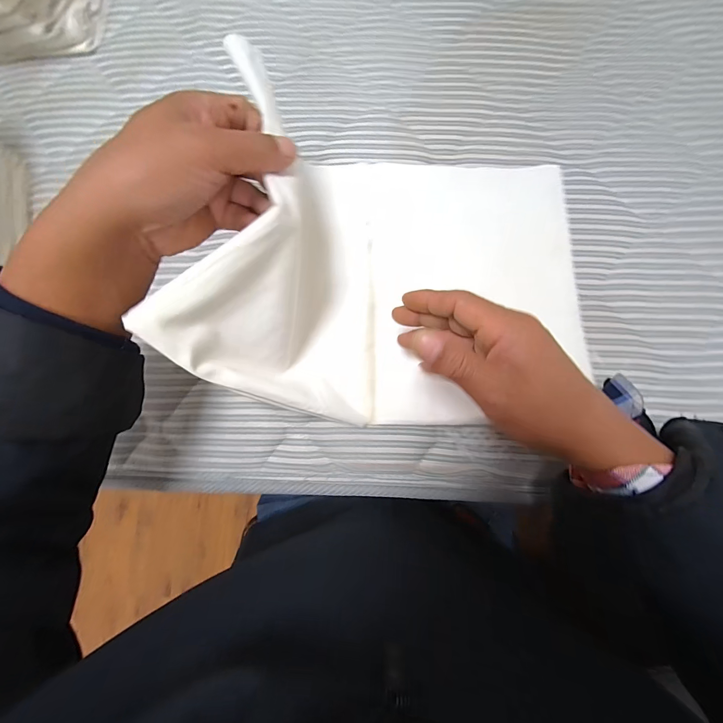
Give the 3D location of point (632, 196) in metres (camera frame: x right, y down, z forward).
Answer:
(0.284, -0.173, 0.358)

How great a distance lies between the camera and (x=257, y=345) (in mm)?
274

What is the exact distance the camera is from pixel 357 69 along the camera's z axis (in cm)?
38.5

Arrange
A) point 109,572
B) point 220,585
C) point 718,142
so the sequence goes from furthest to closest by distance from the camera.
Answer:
point 109,572
point 718,142
point 220,585

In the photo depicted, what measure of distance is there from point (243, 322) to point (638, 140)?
0.453 meters

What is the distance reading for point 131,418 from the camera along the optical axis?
250mm

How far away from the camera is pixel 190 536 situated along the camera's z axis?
3.297ft

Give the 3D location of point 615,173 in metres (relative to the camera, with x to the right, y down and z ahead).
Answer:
(0.271, -0.200, 0.364)

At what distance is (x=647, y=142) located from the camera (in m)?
0.366

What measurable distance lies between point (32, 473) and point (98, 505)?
102.1cm

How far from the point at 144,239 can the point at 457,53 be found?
41.1cm

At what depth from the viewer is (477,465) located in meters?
0.322

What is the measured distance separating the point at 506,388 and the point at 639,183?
329 mm

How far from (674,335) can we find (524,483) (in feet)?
0.675

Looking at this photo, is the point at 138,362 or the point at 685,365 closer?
the point at 138,362

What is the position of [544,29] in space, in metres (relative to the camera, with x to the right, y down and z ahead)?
(0.204, -0.372, 0.383)

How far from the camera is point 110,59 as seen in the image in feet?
1.271

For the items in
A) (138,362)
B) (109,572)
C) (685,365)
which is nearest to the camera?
(138,362)

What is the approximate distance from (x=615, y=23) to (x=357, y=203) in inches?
14.11

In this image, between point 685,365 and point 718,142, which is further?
point 718,142

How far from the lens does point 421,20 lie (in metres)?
0.394

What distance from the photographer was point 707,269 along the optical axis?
1.129 feet

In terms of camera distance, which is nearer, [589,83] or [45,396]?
[45,396]
